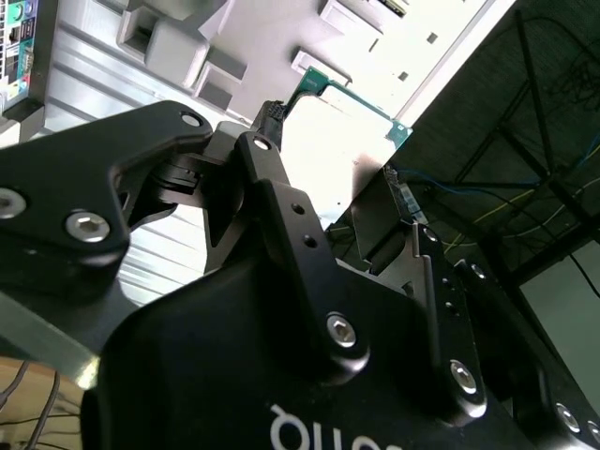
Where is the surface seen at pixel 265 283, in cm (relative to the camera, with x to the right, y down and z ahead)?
(-0.7, 1.3, 7.9)

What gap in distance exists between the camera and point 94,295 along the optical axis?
6.4 centimetres

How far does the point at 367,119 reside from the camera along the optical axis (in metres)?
0.14

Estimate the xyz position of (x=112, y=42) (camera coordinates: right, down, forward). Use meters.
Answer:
(-0.171, -0.167, 0.339)

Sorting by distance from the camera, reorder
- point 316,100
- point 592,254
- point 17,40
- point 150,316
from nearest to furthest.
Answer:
point 150,316 → point 316,100 → point 17,40 → point 592,254

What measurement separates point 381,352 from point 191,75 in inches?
7.70

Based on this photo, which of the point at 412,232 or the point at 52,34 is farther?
the point at 52,34

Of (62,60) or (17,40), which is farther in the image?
(62,60)

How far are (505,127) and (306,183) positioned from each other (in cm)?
130.6

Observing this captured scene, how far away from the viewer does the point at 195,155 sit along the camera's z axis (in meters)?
0.10

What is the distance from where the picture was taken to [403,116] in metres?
0.38

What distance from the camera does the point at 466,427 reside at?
0.247 feet

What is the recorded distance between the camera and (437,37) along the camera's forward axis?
1.094 feet

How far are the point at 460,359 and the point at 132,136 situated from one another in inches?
3.54

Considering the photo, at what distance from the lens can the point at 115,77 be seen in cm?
35.9

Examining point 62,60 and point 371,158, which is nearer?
point 371,158

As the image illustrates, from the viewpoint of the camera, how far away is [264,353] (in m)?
0.07

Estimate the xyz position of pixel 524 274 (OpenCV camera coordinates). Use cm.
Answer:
(76.8, 17.1, 124.9)

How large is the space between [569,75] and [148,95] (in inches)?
51.47

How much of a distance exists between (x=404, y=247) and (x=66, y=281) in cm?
9.9

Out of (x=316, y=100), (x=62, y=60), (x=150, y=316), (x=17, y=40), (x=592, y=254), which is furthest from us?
(x=592, y=254)

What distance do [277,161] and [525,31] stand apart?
4.233 ft

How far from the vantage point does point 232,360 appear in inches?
2.43
